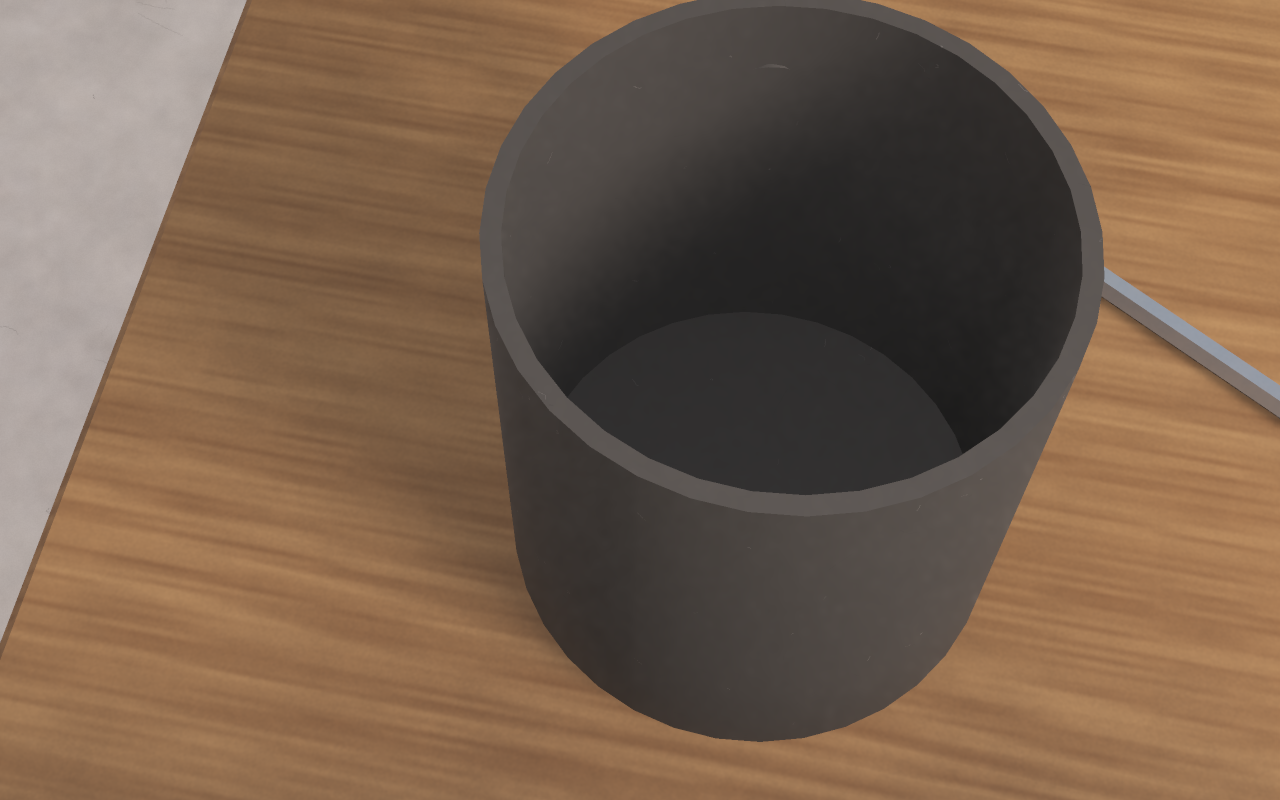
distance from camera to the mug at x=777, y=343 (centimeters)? roughly 35.3 centimetres
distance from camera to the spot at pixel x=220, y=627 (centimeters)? roughly 32.9 centimetres
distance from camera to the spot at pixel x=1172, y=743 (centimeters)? roughly 32.0 centimetres
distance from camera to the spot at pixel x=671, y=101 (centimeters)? roughly 29.3 centimetres
